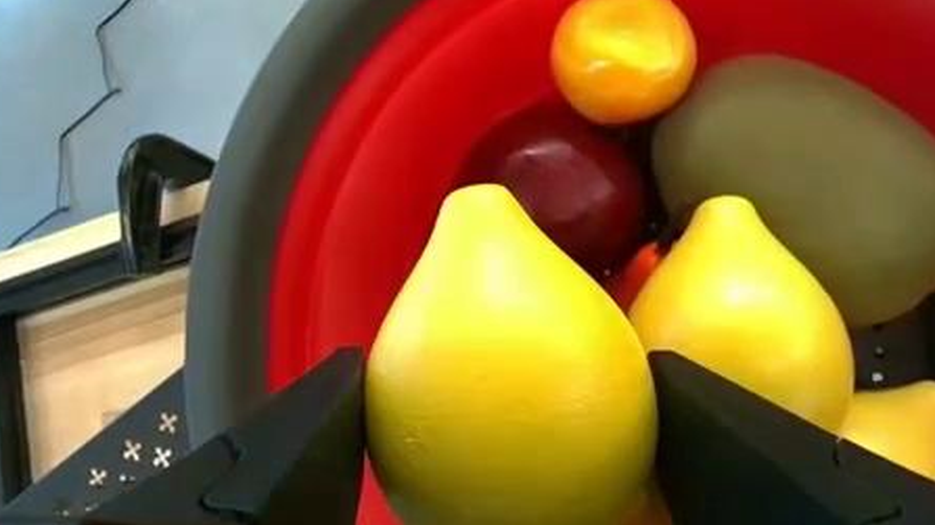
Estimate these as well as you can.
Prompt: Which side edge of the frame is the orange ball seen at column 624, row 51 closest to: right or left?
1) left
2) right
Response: 2

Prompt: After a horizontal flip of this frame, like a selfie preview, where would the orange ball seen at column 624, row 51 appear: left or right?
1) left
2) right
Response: 1

